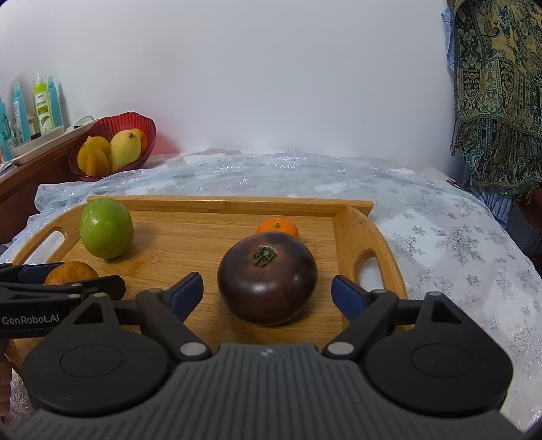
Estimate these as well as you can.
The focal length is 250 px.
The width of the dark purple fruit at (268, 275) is 62 mm.
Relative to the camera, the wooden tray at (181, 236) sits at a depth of 250 mm.
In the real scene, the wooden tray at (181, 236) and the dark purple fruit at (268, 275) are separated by 139 mm, point to point.
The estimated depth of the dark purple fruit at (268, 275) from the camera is 145 mm.
